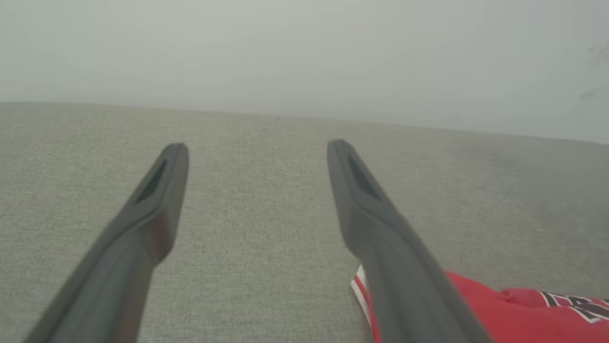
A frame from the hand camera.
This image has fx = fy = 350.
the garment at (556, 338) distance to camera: 0.250m.
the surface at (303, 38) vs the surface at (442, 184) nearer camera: The surface at (442, 184).
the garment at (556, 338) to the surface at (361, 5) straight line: 0.522m.
